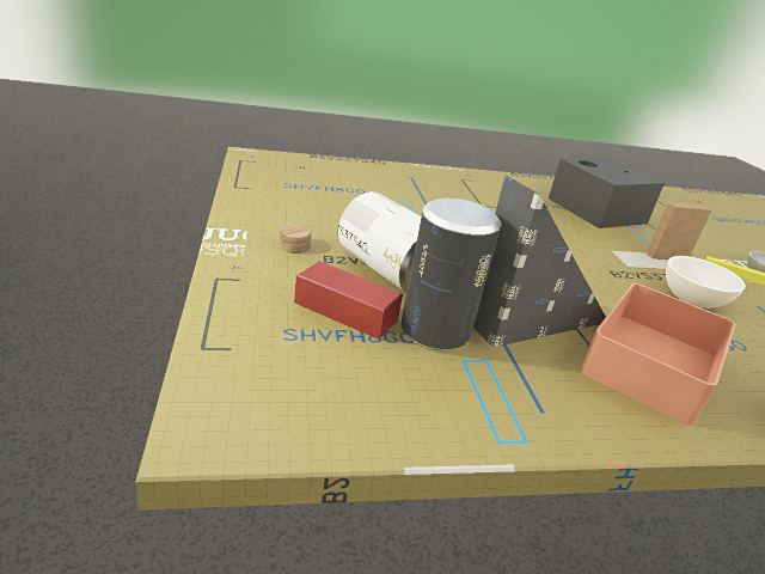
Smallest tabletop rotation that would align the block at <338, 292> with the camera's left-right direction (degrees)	28
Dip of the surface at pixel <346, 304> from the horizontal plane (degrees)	90
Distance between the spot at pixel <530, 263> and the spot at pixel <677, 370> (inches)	5.6
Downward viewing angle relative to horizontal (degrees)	30
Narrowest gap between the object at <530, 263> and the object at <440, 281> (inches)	0.3
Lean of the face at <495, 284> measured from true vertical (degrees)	0
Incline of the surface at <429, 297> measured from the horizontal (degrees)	90
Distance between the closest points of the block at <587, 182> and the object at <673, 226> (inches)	3.2
